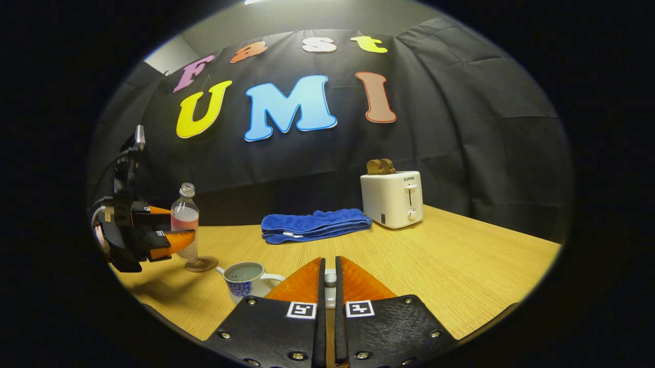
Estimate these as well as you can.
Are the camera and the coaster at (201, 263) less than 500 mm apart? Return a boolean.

True

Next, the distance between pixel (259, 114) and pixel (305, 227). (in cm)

About 53.5 cm.

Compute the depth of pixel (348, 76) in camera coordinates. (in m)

About 0.605 m.

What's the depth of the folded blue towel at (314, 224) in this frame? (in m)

About 0.463 m.

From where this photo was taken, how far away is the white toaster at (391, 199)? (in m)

About 0.396 m.

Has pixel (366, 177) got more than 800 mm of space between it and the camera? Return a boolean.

False

